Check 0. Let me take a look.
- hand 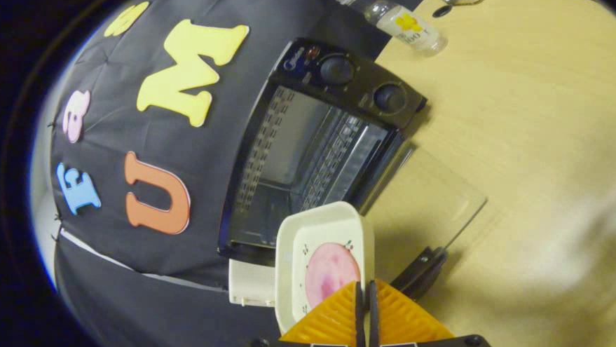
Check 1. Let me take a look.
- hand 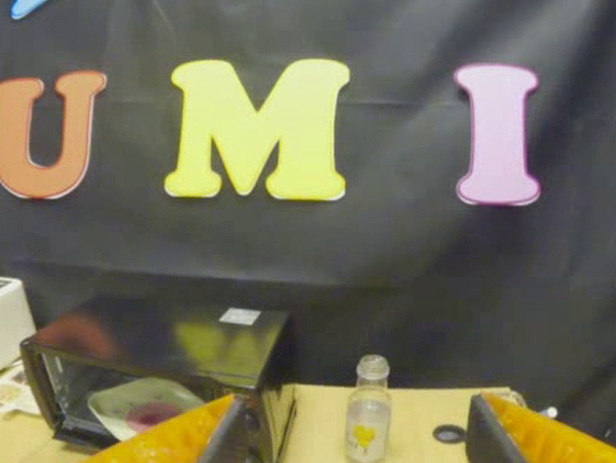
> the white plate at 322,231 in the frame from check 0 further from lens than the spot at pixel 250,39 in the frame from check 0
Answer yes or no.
no
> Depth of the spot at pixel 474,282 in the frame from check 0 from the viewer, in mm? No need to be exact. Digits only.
130
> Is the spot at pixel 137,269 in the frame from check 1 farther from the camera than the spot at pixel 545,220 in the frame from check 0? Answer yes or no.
yes
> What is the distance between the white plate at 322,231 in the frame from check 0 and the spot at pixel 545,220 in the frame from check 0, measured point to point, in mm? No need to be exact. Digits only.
193
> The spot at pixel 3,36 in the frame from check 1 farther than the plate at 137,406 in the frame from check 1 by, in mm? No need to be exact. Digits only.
197
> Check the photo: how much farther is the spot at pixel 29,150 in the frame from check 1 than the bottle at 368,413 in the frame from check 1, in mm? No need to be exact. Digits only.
338
